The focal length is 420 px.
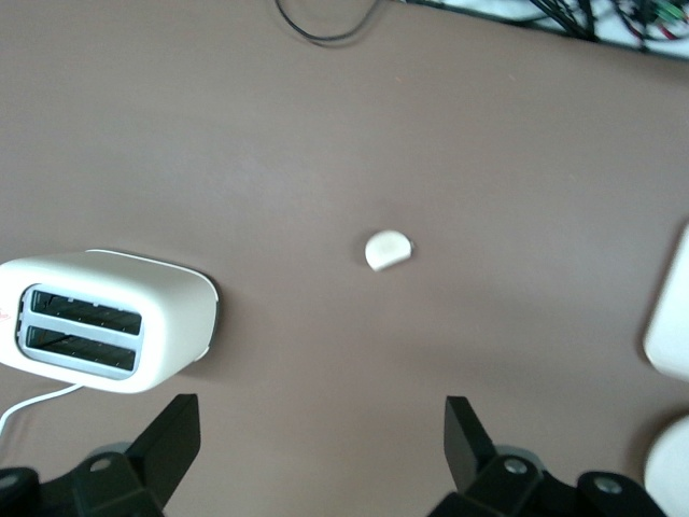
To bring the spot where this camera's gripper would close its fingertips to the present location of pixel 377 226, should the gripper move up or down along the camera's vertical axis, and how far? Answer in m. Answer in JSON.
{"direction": "up", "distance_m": 0.114}

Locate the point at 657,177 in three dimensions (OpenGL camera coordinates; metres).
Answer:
(0.423, 0.118, -0.565)

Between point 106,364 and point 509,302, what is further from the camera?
point 509,302

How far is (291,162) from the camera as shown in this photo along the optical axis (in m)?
0.593

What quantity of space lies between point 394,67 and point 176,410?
0.556 meters

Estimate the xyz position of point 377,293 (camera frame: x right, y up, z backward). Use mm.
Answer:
(42, -43, -599)

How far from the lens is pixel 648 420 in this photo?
59.0cm

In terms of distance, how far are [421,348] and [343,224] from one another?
21.0cm

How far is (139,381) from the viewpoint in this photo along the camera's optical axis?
1.519ft

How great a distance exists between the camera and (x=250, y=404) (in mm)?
622

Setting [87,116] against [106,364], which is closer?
[106,364]

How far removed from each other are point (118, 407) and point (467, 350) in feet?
1.749

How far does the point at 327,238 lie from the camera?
1.962 ft

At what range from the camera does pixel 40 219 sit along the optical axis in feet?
2.032

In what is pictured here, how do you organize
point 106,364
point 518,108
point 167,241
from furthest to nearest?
1. point 167,241
2. point 518,108
3. point 106,364

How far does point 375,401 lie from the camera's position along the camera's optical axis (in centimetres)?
61.0

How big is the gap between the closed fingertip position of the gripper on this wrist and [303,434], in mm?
498

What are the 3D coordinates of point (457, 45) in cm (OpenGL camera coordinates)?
(14.9, 29.8, -56.8)

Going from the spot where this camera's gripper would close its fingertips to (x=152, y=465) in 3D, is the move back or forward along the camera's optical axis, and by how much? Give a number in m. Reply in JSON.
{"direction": "back", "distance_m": 0.046}

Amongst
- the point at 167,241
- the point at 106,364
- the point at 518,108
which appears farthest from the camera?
the point at 167,241

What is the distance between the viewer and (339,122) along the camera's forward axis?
0.585 metres

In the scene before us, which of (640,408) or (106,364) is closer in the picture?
(106,364)

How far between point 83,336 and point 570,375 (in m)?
0.634

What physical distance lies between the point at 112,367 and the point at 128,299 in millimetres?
84

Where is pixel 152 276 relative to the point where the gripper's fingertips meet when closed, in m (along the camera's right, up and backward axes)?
(-0.236, 0.046, -0.360)

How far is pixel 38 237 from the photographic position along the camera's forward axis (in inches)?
24.47

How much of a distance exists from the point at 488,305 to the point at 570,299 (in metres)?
0.114
